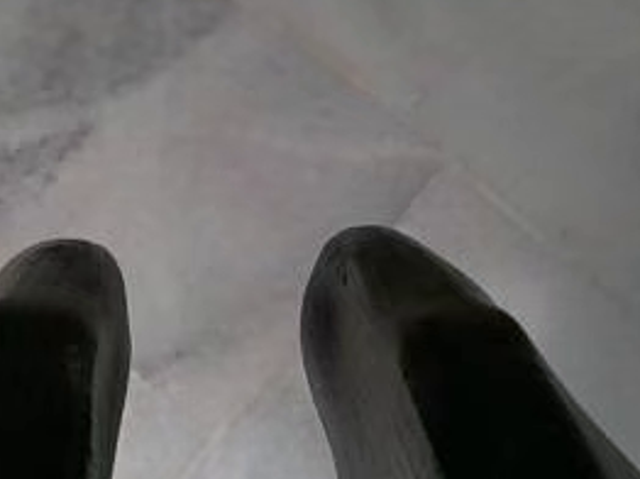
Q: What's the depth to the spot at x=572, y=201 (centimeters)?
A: 68.5
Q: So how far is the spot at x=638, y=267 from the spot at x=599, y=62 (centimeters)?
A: 13.6
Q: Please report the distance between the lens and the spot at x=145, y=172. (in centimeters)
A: 68.8
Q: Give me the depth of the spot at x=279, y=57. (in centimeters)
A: 69.5
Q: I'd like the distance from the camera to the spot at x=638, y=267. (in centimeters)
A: 68.1
